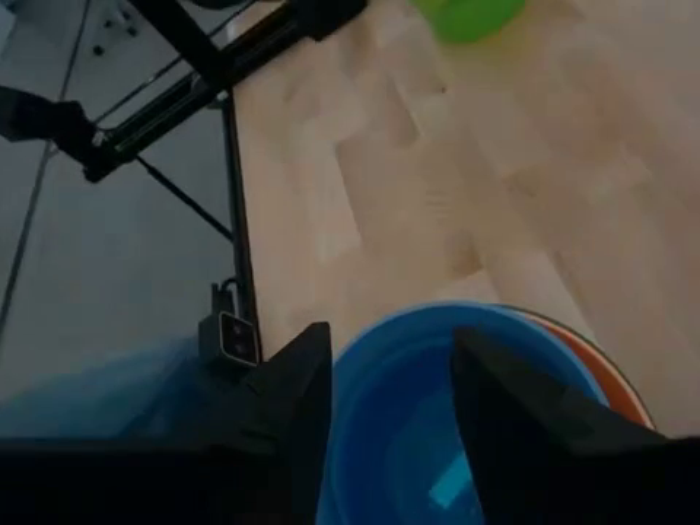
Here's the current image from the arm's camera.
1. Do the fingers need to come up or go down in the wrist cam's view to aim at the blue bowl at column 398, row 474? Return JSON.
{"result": "down"}
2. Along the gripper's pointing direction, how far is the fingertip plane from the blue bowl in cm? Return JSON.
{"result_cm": 10.3}
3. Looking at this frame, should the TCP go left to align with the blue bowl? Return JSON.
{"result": false}
